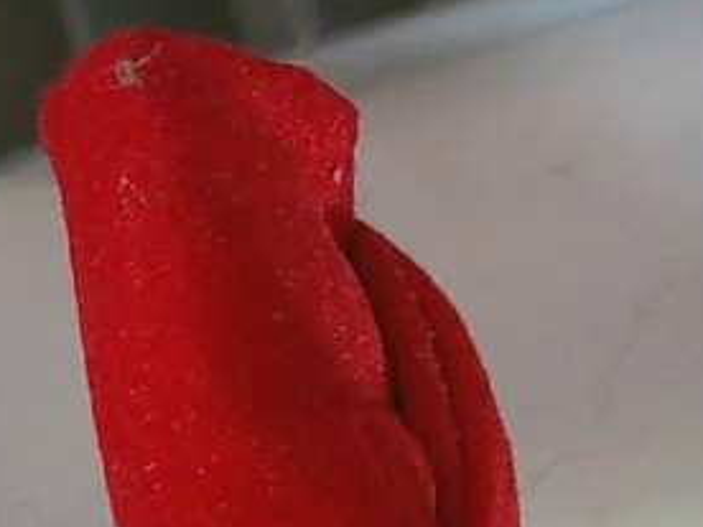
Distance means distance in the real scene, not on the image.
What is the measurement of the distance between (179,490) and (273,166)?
0.098 ft

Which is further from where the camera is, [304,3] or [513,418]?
[513,418]

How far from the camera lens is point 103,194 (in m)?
0.085

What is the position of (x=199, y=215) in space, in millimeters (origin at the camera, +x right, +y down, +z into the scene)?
(-12, -4, 82)

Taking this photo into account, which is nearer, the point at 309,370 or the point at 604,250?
the point at 309,370

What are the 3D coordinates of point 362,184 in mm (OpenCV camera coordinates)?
(3, -24, 302)

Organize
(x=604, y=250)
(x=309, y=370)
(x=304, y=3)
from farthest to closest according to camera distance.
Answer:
(x=604, y=250), (x=304, y=3), (x=309, y=370)

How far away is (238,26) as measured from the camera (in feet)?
1.008

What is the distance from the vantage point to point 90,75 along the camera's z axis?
0.290 ft

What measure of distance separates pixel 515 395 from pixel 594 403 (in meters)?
0.023

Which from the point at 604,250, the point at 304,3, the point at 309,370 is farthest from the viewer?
the point at 604,250

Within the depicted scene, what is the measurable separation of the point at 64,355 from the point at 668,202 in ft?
0.722

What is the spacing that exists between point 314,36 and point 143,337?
15.0 cm

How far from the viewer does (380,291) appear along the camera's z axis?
97mm

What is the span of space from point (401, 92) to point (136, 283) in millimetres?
220

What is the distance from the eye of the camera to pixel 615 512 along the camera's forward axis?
28.1cm

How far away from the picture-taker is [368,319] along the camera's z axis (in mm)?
91

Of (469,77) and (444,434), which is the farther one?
(469,77)

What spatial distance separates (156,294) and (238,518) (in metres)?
0.019

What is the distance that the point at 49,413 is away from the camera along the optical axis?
0.373 meters

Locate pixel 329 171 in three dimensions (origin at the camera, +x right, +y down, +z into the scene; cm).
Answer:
(-0.2, -0.9, 10.3)

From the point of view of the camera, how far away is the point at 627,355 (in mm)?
274

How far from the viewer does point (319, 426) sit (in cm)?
7.7
